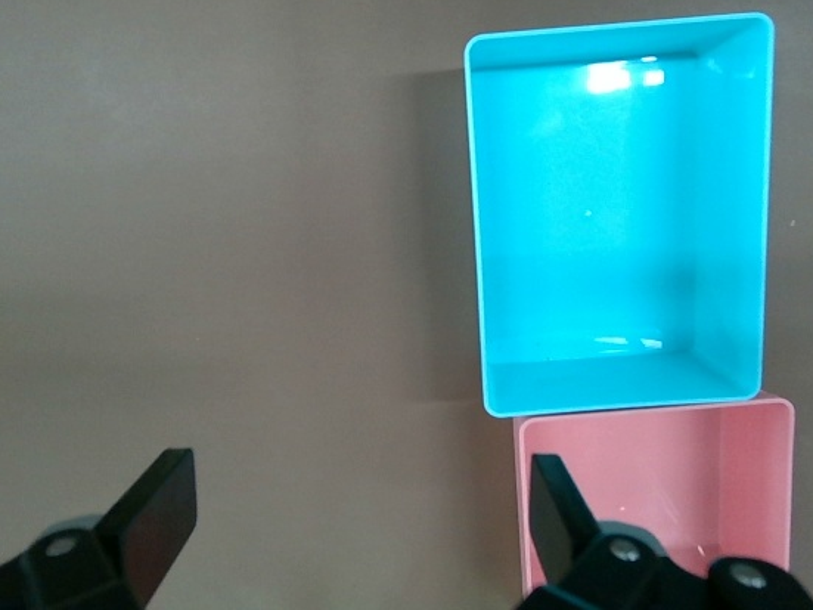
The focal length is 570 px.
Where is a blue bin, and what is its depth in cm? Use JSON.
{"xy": [618, 136], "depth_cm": 55.4}
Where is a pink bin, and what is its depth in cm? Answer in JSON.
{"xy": [698, 476], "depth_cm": 61.2}
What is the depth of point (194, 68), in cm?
54.8
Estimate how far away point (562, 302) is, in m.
0.583
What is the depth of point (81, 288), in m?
0.587
